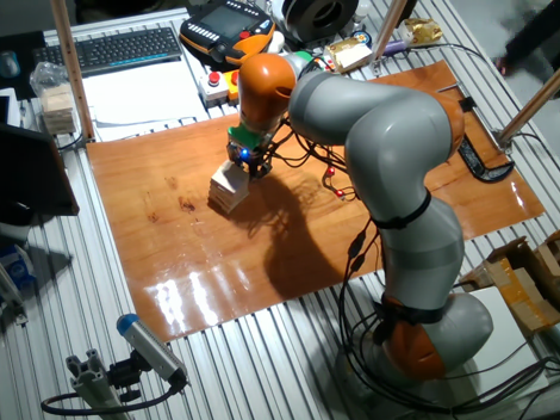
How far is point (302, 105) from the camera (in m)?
1.02
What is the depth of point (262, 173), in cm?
143.4
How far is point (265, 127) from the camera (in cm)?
124.6
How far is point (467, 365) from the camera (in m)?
0.97
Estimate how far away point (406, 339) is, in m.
0.95
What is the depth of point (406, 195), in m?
0.86
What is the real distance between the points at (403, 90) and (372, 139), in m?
0.16
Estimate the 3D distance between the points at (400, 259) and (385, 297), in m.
0.09
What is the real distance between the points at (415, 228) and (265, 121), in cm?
46.6
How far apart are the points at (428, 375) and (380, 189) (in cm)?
35.8
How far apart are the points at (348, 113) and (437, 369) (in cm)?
47.9
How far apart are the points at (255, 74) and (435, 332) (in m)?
0.61
